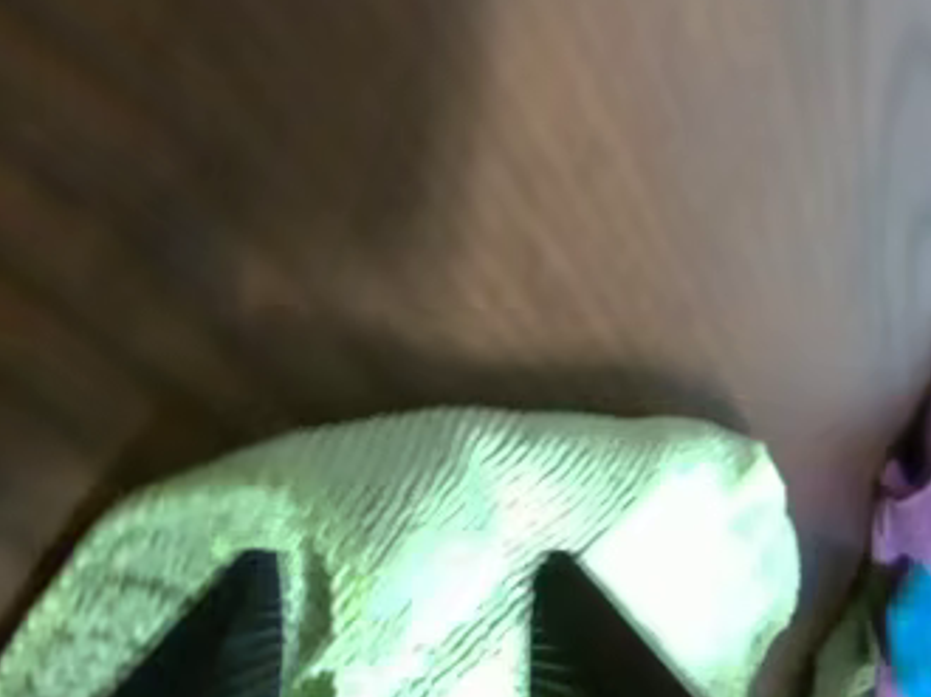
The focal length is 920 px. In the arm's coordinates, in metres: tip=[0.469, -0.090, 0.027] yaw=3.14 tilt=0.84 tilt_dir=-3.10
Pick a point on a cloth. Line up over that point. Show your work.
Cloth: at (410, 509)
Where the gripper would land: (231, 490)
Error right in the image ≈ 0.021 m
Error up in the image ≈ -0.010 m
Image right, in the arm's axes = (cos(yaw), sin(yaw)) = (cos(3.14), sin(3.14)) = (-1.000, 0.002)
Image up, in the arm's axes = (-sin(yaw), cos(yaw)) = (-0.002, -1.000)
Move = error right × image right + error up × image up = 0.021 × (-1.000, 0.002) + (-0.010) × (-0.002, -1.000) = (-0.021, 0.010) m
Goal = tip + move = (0.469, -0.090) + (-0.021, 0.010) = (0.448, -0.080) m
Distance to move = √((-0.021)² + 0.010²) = 0.023 m
Already lined up (within 0.02 m)? 0.023 ≥ 0.02, so no
